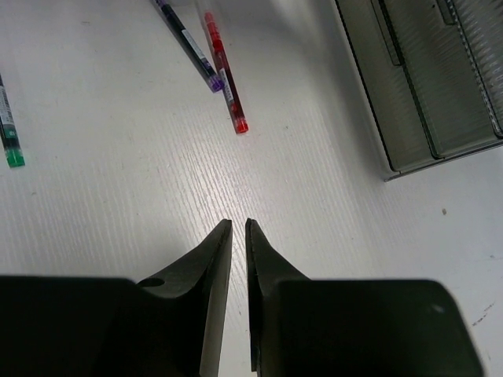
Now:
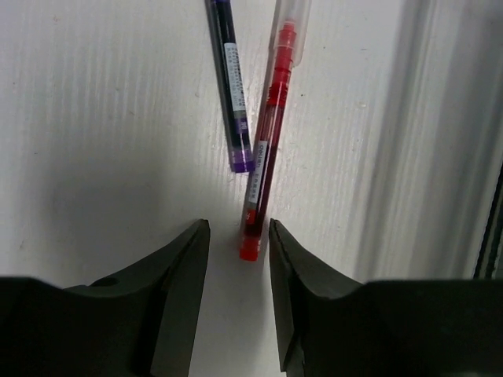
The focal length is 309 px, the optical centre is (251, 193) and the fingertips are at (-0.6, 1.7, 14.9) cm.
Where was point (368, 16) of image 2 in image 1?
out of view
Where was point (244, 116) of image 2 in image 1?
[206, 60]
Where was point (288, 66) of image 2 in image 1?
[216, 30]
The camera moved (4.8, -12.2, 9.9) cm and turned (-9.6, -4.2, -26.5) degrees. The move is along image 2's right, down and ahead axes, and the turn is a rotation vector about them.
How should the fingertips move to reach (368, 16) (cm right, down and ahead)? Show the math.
In image 1: out of view, so can't triangulate
Depth ≈ 15.6 cm
Right of the camera = (x - centre x) * depth / focal length = (368 - 251) * 15.6 / 309 = 5.9 cm
Down from the camera = (y - centre y) * depth / focal length = (16 - 193) * 15.6 / 309 = -8.9 cm
Offset = (right, down, depth) - fingertips = (5.9, -8.9, 15.6) - (-0.6, 1.7, 14.9) = (6.5, -10.6, 0.7) cm
Would closing now pinch that exact spot? no
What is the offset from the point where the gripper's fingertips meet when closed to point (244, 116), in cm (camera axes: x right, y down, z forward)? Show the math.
In image 1: (206, 60)
Lens distortion: small
Corrected for the turn = (206, 60) rotated by (9.6, 4.2, 26.5) degrees = (307, -7)
Disparity in y = -7 - 116 = -123 px
Pixels from centre = -7 - 193 = -200 px
Depth = (focal length * move down - pixels from centre * move ahead) / disparity = (309 * (-12.2) - (-200) * 9.9) / (-123) = (-3769.8 - (-1980)) / (-123) = -1789.8 / (-123) = 14.6 cm
Right of the camera = (x - centre x) * depth / focal length = (244 - 251) * 14.6 / 309 = -0.3 cm
Down from the camera = (y - centre y) * depth / focal length = (116 - 193) * 14.6 / 309 = -3.6 cm
Offset = (right, down, depth) - fingertips = (-0.3, -3.6, 14.6) - (-0.6, 1.7, 14.9) = (0.3, -5.3, -0.3) cm
Would closing now pinch that exact spot? no
